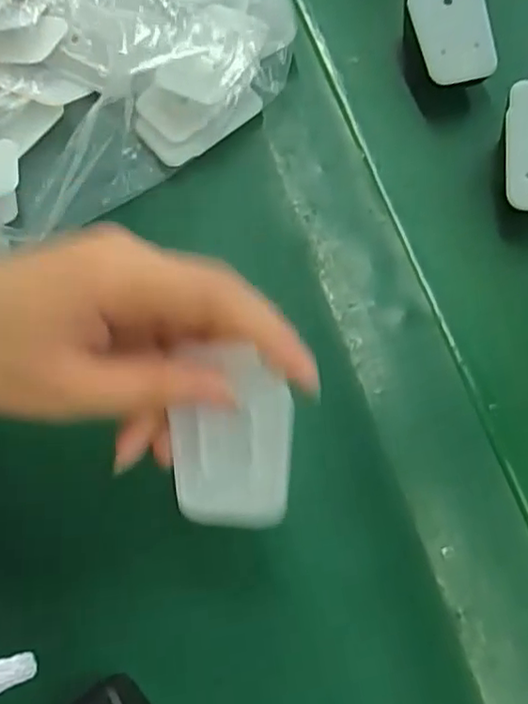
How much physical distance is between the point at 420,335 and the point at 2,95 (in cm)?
25.9

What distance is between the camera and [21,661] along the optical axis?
179mm

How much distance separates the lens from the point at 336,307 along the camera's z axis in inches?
12.40

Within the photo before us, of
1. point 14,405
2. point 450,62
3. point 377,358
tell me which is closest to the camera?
point 14,405

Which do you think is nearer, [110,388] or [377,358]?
[110,388]

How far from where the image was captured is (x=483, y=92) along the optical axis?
0.349 meters

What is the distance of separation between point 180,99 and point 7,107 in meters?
0.094

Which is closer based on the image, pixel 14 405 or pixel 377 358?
pixel 14 405

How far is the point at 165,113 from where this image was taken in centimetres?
34.5

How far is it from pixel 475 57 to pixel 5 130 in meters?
0.262

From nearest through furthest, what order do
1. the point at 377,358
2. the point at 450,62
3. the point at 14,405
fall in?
the point at 14,405
the point at 377,358
the point at 450,62

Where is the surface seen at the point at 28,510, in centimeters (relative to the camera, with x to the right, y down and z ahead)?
(-10.2, 6.9, 27.2)

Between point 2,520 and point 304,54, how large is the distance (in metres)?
0.291

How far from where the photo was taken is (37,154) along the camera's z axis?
350 millimetres

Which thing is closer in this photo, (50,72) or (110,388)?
(110,388)

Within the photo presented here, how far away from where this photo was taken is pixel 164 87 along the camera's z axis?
0.335 meters

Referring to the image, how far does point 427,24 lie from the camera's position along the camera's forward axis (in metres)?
0.334

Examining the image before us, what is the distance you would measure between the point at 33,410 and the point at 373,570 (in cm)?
16.4

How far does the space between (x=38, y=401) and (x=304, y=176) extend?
0.664ft

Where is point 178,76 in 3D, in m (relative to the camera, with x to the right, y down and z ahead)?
(-0.044, -0.144, 0.325)

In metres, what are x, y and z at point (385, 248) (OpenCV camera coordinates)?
(0.065, -0.055, 0.322)

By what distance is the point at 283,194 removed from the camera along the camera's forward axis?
340 mm

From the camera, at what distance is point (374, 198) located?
0.338 m
